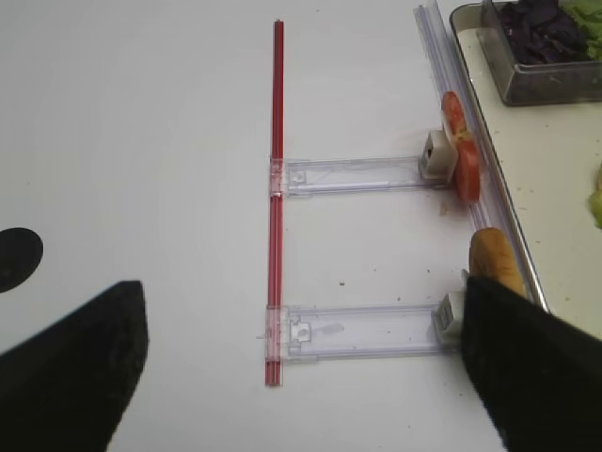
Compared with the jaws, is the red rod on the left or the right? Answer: left
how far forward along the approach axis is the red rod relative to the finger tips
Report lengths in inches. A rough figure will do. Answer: 8
